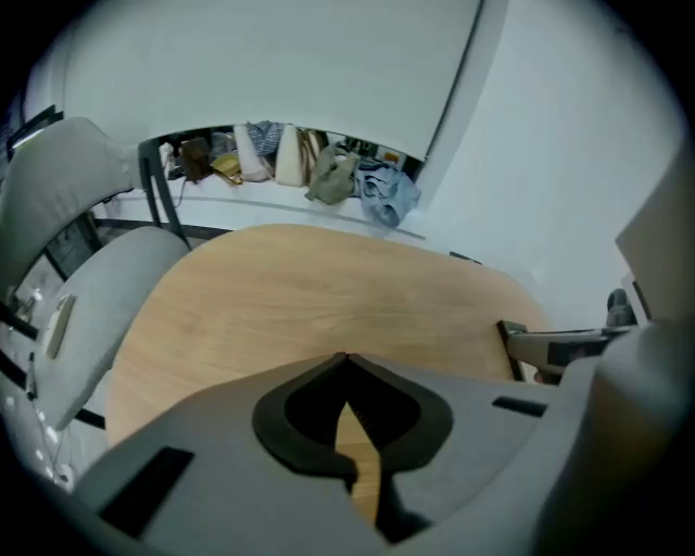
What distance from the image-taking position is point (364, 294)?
0.234 meters

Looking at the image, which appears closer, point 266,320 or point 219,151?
point 266,320

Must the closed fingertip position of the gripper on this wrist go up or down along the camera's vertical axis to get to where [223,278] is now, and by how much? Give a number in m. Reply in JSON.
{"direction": "up", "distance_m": 0.048}

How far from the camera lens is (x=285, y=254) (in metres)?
0.254

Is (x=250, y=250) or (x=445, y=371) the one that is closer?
(x=445, y=371)

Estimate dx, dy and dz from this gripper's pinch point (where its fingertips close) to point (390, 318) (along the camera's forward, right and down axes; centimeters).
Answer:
(10.4, 5.2, 0.6)

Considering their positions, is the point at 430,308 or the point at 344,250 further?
the point at 344,250

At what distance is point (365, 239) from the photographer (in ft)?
1.105

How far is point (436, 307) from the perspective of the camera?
9.75 inches

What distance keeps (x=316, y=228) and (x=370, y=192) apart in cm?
49.2

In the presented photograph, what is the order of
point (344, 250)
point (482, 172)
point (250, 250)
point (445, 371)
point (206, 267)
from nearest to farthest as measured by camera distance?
point (445, 371) → point (206, 267) → point (250, 250) → point (344, 250) → point (482, 172)

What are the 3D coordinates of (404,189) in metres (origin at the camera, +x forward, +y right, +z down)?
(0.725, 0.285, -0.419)

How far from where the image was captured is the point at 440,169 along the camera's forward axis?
615mm

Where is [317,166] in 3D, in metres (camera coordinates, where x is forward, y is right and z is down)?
(0.590, -0.115, -0.439)

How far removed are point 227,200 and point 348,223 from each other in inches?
24.04

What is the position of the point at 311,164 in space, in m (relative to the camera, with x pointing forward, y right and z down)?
(0.623, -0.151, -0.477)

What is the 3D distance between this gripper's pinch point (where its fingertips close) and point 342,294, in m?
0.119

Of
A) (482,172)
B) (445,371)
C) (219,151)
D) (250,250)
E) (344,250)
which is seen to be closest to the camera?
(445,371)

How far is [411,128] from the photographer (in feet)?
1.978

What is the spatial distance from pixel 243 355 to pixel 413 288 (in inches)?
10.17

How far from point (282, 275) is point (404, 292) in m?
0.188

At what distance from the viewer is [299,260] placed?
0.252m

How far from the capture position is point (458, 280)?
1.050ft

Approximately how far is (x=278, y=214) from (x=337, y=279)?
65.8 cm

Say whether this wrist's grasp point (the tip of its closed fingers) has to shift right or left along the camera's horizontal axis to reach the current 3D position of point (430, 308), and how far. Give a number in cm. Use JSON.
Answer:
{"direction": "right", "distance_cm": 12.7}

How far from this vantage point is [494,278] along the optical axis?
1.262ft

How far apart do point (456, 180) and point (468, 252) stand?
0.458 metres
